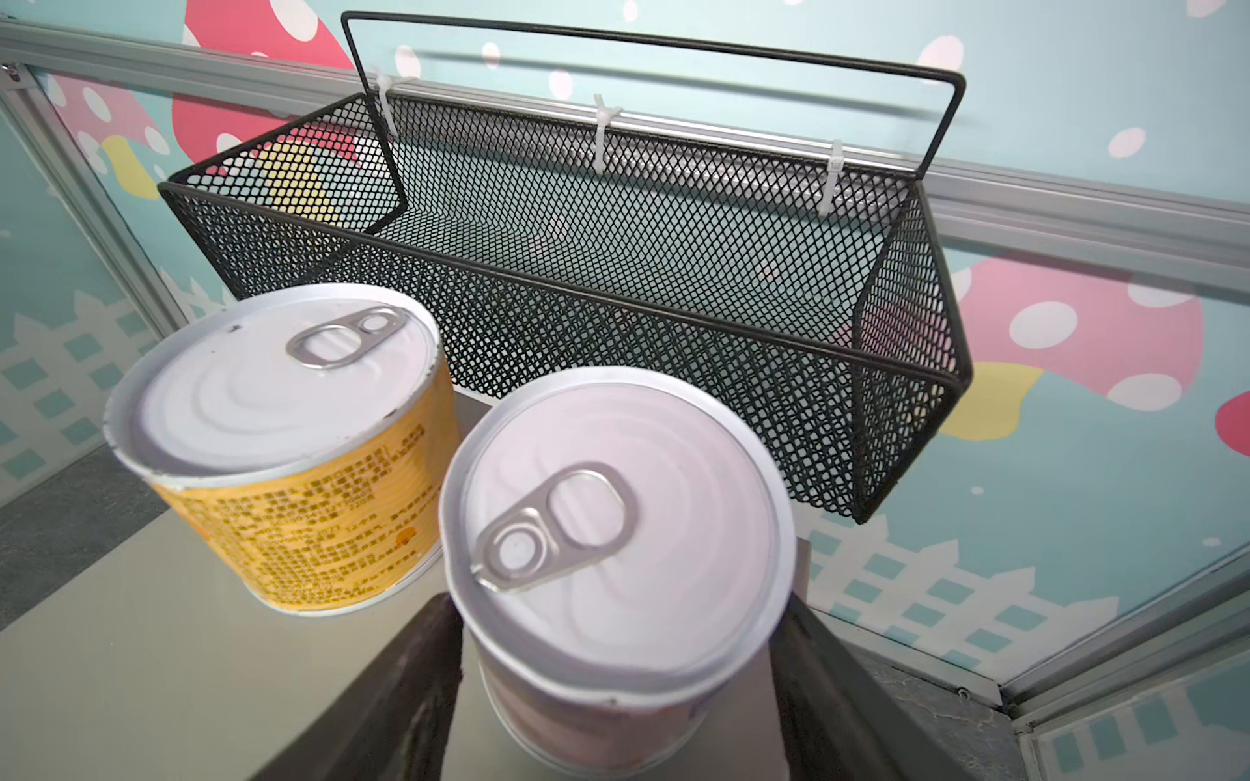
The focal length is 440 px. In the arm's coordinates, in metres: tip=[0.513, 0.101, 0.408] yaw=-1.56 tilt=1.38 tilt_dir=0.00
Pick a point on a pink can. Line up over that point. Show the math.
Pink can: at (616, 528)
Going straight down, the gripper lands at: (609, 622)
Offset right in the image ~ -0.001 m
Offset up in the image ~ 0.009 m
Image right, in the arm's axes = (cos(yaw), sin(yaw)) = (cos(-1.56), sin(-1.56)) = (0.011, -1.000)
Image up, in the arm's axes = (-sin(yaw), cos(yaw)) = (1.000, 0.011)
Move = offset right * image right + offset up * image up = -0.001 * (0.011, -1.000) + 0.009 * (1.000, 0.011) = (0.009, 0.001) m
New position = tip + move = (0.513, 0.101) + (0.009, 0.001) = (0.522, 0.102) m
Distance to move = sqrt(0.009**2 + 0.001**2) = 0.009 m
Lined up before the move (within 0.02 m)? 0.009 < 0.02, so yes
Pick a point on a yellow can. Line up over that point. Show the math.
Yellow can: at (284, 440)
Going straight down, the gripper lands at: (609, 622)
Offset right in the image ~ -0.078 m
Offset up in the image ~ 0.028 m
Image right, in the arm's axes = (cos(yaw), sin(yaw)) = (cos(-1.56), sin(-1.56)) = (0.011, -1.000)
Image up, in the arm's axes = (-sin(yaw), cos(yaw)) = (1.000, 0.011)
Move = offset right * image right + offset up * image up = -0.078 * (0.011, -1.000) + 0.028 * (1.000, 0.011) = (0.027, 0.078) m
New position = tip + move = (0.513, 0.101) + (0.027, 0.078) = (0.540, 0.179) m
Distance to move = sqrt(0.027**2 + 0.078**2) = 0.083 m
Lined up before the move (within 0.02 m)? 0.083 >= 0.02, so no
